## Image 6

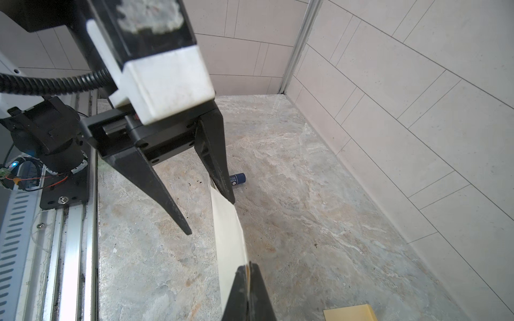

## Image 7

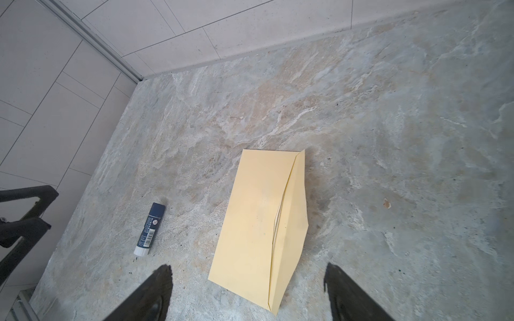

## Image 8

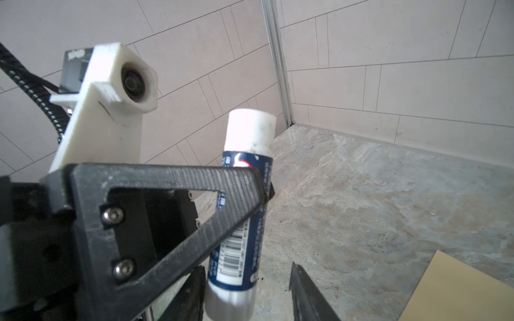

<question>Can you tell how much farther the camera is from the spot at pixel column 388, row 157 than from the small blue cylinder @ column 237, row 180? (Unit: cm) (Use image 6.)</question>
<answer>The spot at pixel column 388, row 157 is 7.5 cm farther back.</answer>
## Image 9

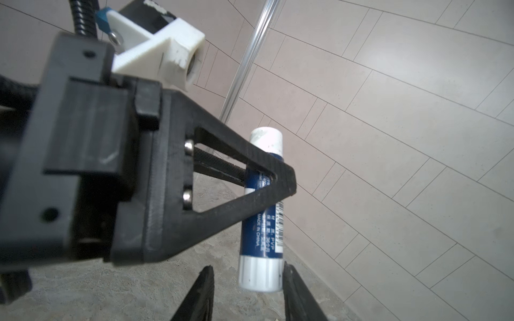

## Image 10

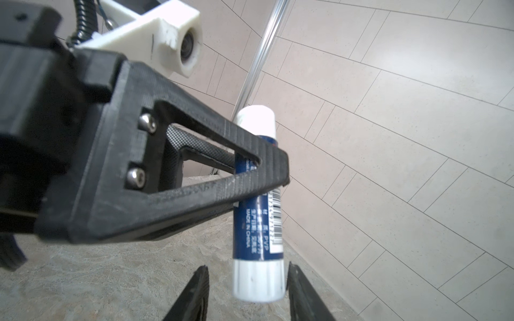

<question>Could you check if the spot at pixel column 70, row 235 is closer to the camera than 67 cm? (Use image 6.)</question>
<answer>yep</answer>
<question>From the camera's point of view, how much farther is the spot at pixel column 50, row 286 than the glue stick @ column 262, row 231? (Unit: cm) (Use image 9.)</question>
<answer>My estimate is 18.4 cm.</answer>
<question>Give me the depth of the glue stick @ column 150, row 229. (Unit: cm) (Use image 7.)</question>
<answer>Around 36.3 cm.</answer>
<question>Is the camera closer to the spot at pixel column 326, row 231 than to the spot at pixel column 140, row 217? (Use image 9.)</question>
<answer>nope</answer>
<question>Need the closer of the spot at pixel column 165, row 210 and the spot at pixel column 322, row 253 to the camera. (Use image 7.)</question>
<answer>The spot at pixel column 322, row 253.</answer>
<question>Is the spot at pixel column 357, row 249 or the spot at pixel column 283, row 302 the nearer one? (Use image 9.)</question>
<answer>It's the spot at pixel column 283, row 302.</answer>
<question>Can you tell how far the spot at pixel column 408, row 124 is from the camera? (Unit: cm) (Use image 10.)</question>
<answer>The spot at pixel column 408, row 124 sits about 47.7 cm away.</answer>
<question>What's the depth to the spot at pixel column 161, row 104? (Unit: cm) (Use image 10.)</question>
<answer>About 7.5 cm from the camera.</answer>
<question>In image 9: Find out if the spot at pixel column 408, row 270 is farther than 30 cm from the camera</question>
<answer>yep</answer>
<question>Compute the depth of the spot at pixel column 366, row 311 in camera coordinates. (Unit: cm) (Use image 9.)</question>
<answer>Estimated at 56.3 cm.</answer>
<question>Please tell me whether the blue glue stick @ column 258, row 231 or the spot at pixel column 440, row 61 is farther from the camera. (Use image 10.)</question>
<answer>The spot at pixel column 440, row 61 is further.</answer>
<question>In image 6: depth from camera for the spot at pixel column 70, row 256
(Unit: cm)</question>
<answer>Depth: 31.6 cm.</answer>
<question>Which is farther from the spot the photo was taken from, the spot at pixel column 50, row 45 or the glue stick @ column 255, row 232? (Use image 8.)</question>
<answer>The spot at pixel column 50, row 45 lies farther out.</answer>
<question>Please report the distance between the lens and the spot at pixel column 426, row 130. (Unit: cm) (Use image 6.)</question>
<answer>46.4 cm.</answer>
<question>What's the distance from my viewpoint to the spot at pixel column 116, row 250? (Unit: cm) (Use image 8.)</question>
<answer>The spot at pixel column 116, row 250 sits about 7.1 cm away.</answer>
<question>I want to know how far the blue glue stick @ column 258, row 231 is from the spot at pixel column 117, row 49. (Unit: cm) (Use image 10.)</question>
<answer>Approximately 11.6 cm.</answer>
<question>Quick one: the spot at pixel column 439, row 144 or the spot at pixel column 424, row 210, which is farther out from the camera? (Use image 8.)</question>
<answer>The spot at pixel column 439, row 144 lies farther out.</answer>
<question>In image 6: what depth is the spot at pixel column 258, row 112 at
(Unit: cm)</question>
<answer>Estimated at 70.9 cm.</answer>
